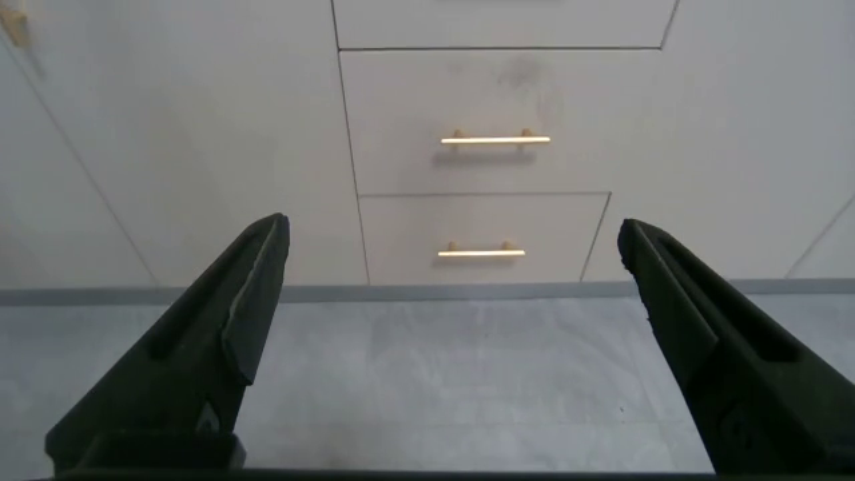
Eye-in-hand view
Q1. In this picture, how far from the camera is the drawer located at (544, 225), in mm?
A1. Approximately 718 millimeters

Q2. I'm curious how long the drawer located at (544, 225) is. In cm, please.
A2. Approximately 38.8 centimeters

